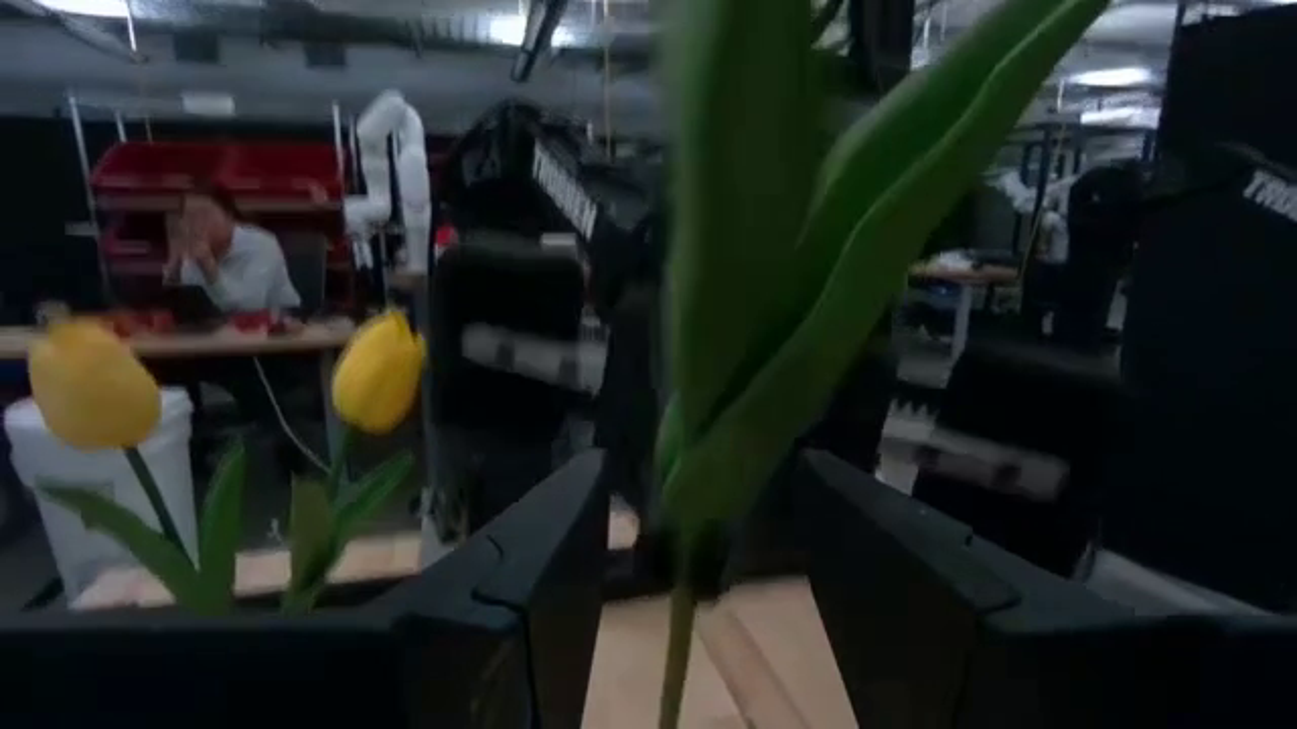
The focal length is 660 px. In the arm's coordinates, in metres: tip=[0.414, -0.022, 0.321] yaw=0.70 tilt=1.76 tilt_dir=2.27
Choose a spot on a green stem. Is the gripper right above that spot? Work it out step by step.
Green stem: pixel (681, 594)
Where the gripper would land: (713, 551)
Offset right in the image ≈ -0.005 m
Offset up in the image ≈ 0.002 m
Image right, in the arm's axes = (cos(yaw), sin(yaw)) = (cos(0.70), sin(0.70)) = (0.765, 0.644)
Image up, in the arm's axes = (-sin(yaw), cos(yaw)) = (-0.644, 0.765)
Move = offset right × image right + offset up × image up = -0.005 × (0.765, 0.644) + 0.002 × (-0.644, 0.765) = (-0.005, -0.002) m
Goal = tip + move = (0.414, -0.022) + (-0.005, -0.002) = (0.409, -0.024) m
Length of the move = √((-0.005)² + (-0.002)²) = 0.005 m
Lined up (within 0.02 m)? 0.005 < 0.02, so yes
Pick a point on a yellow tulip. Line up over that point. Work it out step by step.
Yellow tulip: pixel (96, 395)
Where the gripper would land: (713, 551)
Offset right in the image ≈ -0.208 m
Offset up in the image ≈ 0.119 m
Image right, in the arm's axes = (cos(yaw), sin(yaw)) = (cos(0.70), sin(0.70)) = (0.765, 0.644)
Image up, in the arm's axes = (-sin(yaw), cos(yaw)) = (-0.644, 0.765)
Move = offset right × image right + offset up × image up = -0.208 × (0.765, 0.644) + 0.119 × (-0.644, 0.765) = (-0.236, -0.043) m
Goal = tip + move = (0.414, -0.022) + (-0.236, -0.043) = (0.178, -0.065) m
Length of the move = √((-0.236)² + (-0.043)²) = 0.240 m
Lined up before moving (within 0.02 m)? 0.240 ≥ 0.02, so no
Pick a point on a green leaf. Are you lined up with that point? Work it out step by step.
Green leaf: pixel (223, 507)
Where the gripper would land: (713, 551)
Offset right in the image ≈ -0.193 m
Offset up in the image ≈ 0.156 m
Image right, in the arm's axes = (cos(yaw), sin(yaw)) = (cos(0.70), sin(0.70)) = (0.765, 0.644)
Image up, in the arm's axes = (-sin(yaw), cos(yaw)) = (-0.644, 0.765)
Move = offset right × image right + offset up × image up = -0.193 × (0.765, 0.644) + 0.156 × (-0.644, 0.765) = (-0.248, -0.005) m
Goal = tip + move = (0.414, -0.022) + (-0.248, -0.005) = (0.166, -0.027) m
Length of the move = √((-0.248)² + (-0.005)²) = 0.248 m
Lined up (within 0.02 m)? 0.248 ≥ 0.02, so no
